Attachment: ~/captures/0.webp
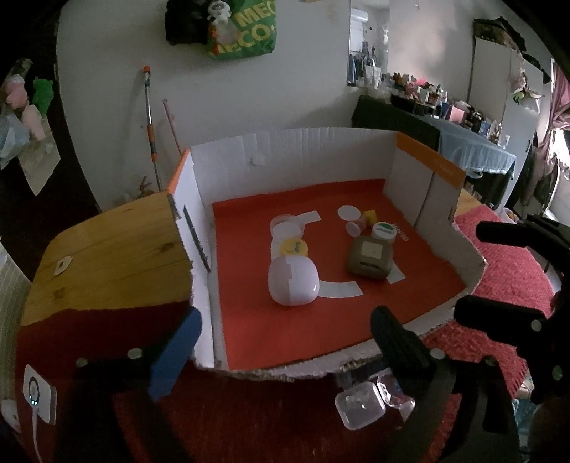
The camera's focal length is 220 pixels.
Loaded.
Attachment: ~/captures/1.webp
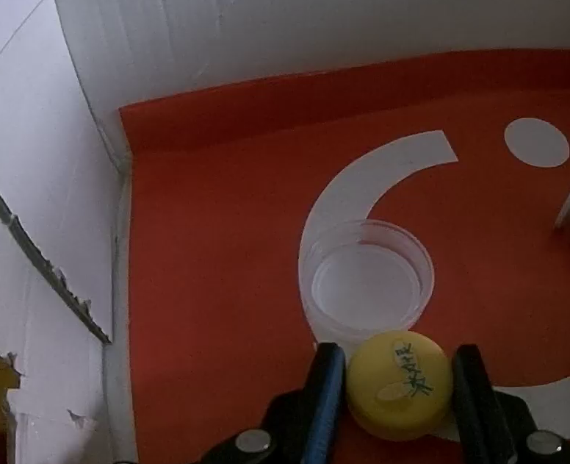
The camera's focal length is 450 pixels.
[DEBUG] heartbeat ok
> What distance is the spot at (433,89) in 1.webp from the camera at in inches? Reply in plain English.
Close to 7.4 inches.
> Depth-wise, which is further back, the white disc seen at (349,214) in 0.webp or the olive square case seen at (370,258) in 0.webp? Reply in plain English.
The white disc is the more distant one.
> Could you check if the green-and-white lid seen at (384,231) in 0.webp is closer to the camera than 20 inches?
Yes
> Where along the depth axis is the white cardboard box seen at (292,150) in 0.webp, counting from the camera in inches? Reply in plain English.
About 10.0 inches from the camera.
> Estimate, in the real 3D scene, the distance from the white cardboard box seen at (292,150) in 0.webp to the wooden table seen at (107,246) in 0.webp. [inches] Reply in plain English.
Around 12.6 inches, point to point.
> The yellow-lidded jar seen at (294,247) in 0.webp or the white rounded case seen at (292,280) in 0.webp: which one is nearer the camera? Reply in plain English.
The white rounded case is closest.
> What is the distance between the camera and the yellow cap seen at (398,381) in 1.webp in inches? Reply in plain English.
Estimated at 4.3 inches.
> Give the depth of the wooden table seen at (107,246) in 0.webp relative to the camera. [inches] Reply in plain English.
Roughly 10.5 inches.
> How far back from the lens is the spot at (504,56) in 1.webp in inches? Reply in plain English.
Looks like 7.1 inches.
